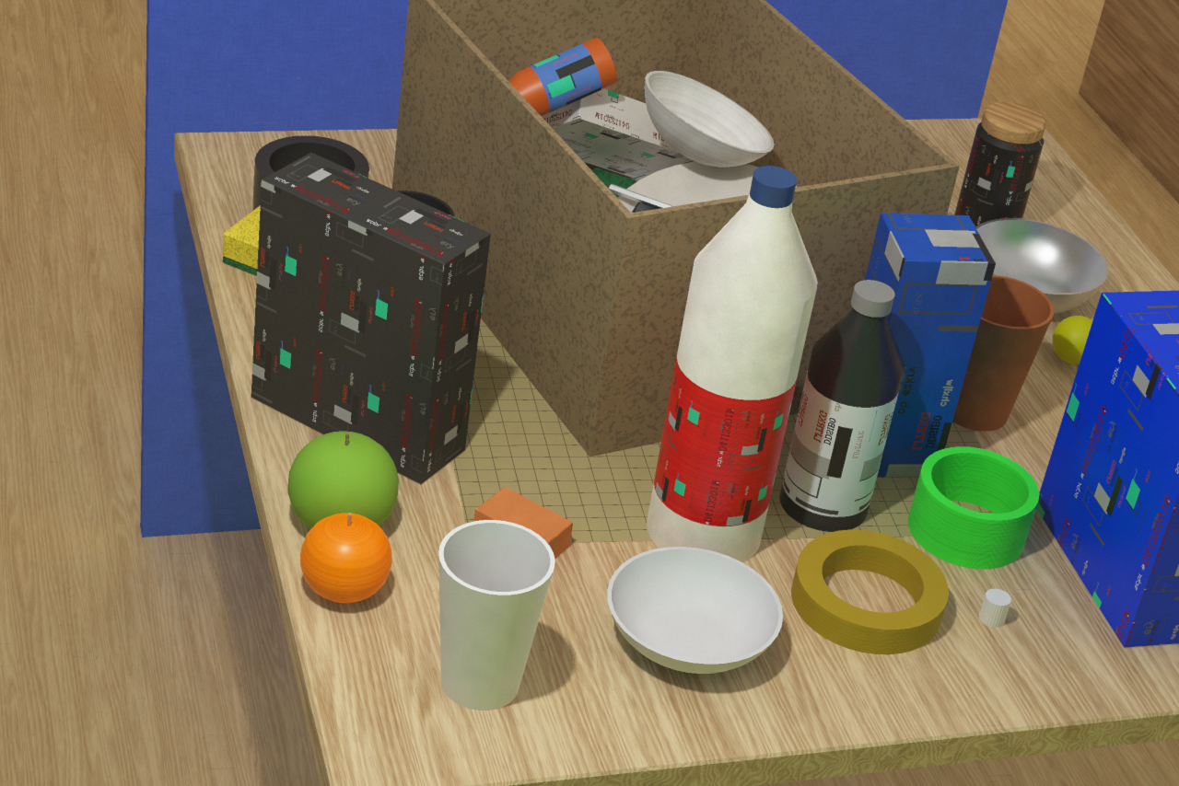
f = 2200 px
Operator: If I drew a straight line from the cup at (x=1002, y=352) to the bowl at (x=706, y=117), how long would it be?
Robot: 0.34 meters
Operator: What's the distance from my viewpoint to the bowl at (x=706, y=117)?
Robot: 1.91 meters
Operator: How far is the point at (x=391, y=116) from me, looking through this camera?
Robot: 2.28 meters
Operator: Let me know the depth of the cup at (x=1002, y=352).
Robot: 1.78 meters
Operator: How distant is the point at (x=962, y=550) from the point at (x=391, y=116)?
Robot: 0.88 meters
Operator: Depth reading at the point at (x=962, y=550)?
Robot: 1.67 meters
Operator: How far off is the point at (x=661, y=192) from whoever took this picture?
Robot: 1.87 meters
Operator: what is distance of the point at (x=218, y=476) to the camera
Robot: 2.49 meters
